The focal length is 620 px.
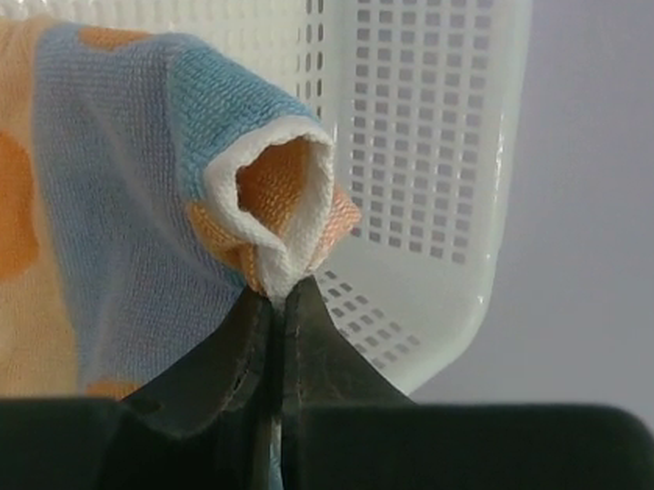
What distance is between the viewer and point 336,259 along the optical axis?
1.323 ft

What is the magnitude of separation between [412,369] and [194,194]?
0.24m

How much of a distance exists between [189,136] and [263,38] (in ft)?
0.71

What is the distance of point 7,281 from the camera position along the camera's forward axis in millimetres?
211

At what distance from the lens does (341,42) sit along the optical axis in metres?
0.36

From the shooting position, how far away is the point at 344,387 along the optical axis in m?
0.08

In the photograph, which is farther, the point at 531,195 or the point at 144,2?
the point at 531,195

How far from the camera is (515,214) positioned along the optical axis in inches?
14.36

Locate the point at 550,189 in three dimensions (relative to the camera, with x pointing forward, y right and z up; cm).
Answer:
(34.5, 12.4, 3.1)

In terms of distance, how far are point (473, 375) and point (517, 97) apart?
7.48 inches

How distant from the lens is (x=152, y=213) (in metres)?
0.16

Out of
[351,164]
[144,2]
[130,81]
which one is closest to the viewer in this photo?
[130,81]

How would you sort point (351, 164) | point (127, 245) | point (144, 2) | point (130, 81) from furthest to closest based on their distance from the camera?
point (351, 164)
point (144, 2)
point (127, 245)
point (130, 81)

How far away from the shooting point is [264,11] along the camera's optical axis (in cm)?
32.1

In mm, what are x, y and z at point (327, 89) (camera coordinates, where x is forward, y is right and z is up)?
(364, 0, 93)

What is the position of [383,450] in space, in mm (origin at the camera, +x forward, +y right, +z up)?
(33, 3, -11)

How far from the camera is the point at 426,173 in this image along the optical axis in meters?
0.36

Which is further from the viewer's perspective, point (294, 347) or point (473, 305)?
point (473, 305)

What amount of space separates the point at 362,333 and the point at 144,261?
0.703ft

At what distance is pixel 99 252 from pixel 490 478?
0.539 feet

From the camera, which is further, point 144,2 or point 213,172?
point 144,2

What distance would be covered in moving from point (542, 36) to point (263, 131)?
253 millimetres

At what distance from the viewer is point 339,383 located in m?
0.08
